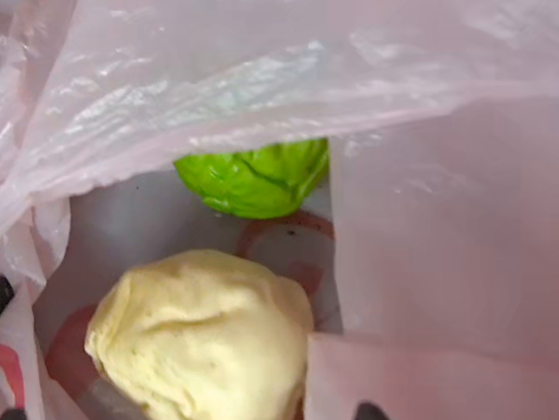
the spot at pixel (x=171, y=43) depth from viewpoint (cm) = 14.3
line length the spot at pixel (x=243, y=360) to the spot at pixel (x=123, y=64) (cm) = 10.0
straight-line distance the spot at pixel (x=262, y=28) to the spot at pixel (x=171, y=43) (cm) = 2.4
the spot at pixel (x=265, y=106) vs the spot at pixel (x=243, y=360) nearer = spot at pixel (x=265, y=106)
